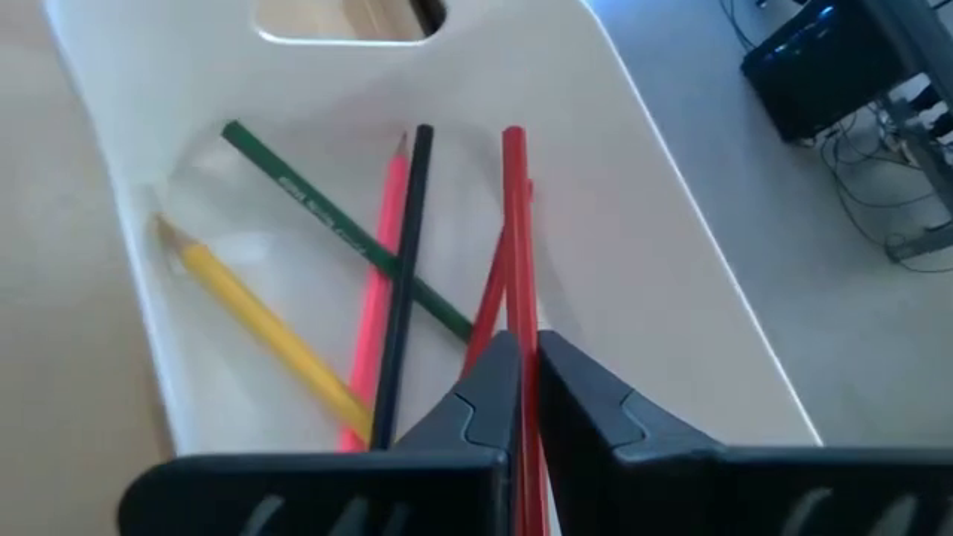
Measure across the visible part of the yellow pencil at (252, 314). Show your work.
Physical size ≈ 9.3 cm
Opposite edges: (155, 217), (371, 431)
Size in pixels = sqrt((371 - 155)^2 + (431 - 217)^2) = 304 px
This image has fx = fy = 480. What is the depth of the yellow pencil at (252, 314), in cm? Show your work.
Distance from the camera = focal length * physical size / size in pixels = 480 * 9.3 / 304 = 14.7 cm
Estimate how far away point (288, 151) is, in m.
0.161
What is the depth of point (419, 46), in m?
0.155
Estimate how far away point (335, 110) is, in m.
0.162
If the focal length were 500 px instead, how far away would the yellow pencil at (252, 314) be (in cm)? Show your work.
Distance from the camera = focal length * physical size / size in pixels = 500 * 9.3 / 304 = 15.3 cm
